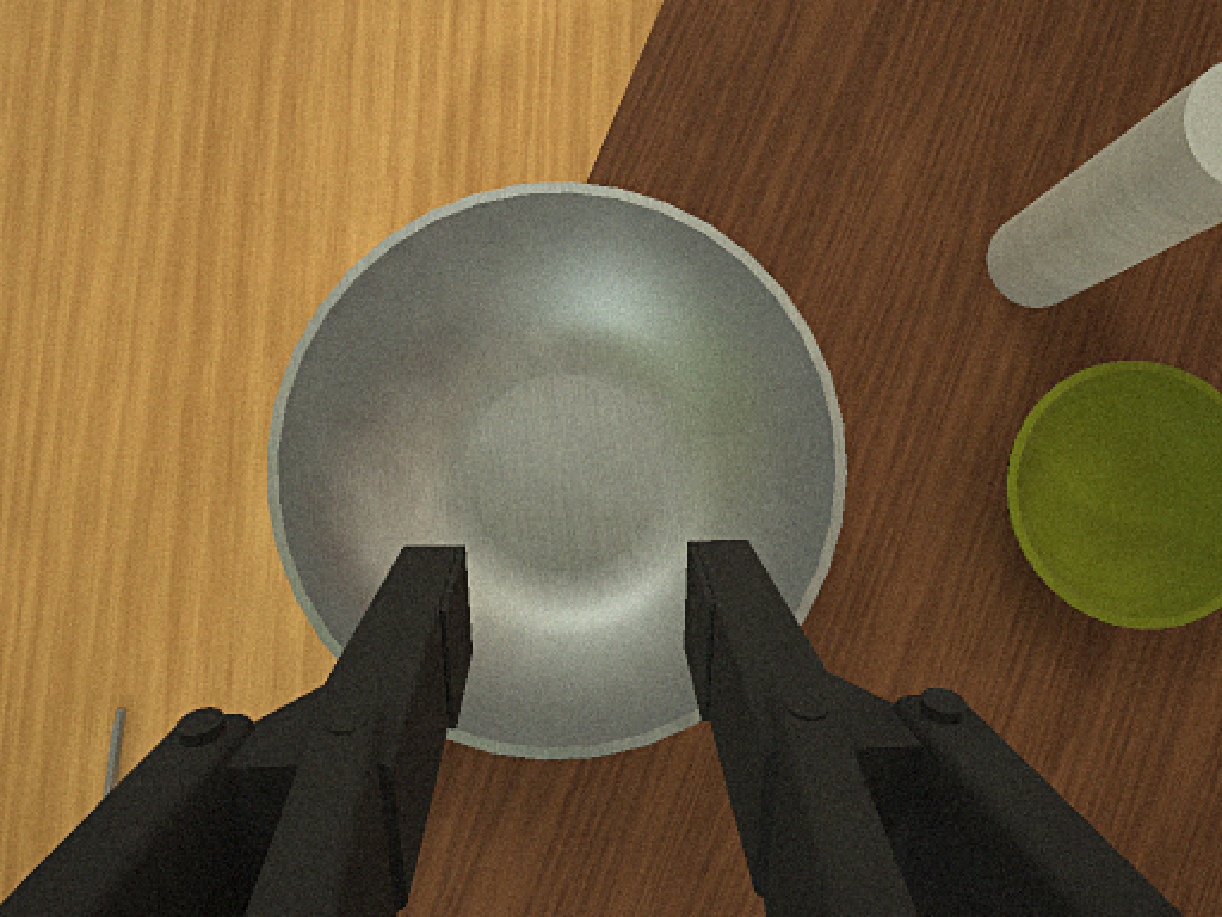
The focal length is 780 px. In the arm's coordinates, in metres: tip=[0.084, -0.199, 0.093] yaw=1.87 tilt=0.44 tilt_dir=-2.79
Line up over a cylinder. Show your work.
Cylinder: at (1120, 204)
Going straight down, the gripper lands at: (587, 566)
Error right in the picture ≈ 0.137 m
Error up in the picture ≈ 0.091 m
Picture right, in the arm's axes = (cos(yaw), sin(yaw)) = (cos(1.87), sin(1.87)) = (-0.295, 0.956)
Picture up, in the arm's axes = (-sin(yaw), cos(yaw)) = (-0.956, -0.295)
Move = error right * picture right + error up * picture up = 0.137 * (-0.295, 0.956) + 0.091 * (-0.956, -0.295) = (-0.127, 0.104) m
Target = tip + move = (0.084, -0.199) + (-0.127, 0.104) = (-0.043, -0.095) m
Length of the move = sqrt((-0.127)^2 + 0.104^2) = 0.164 m
Lined up before moving (within 0.02 m)? 0.164 >= 0.02, so no
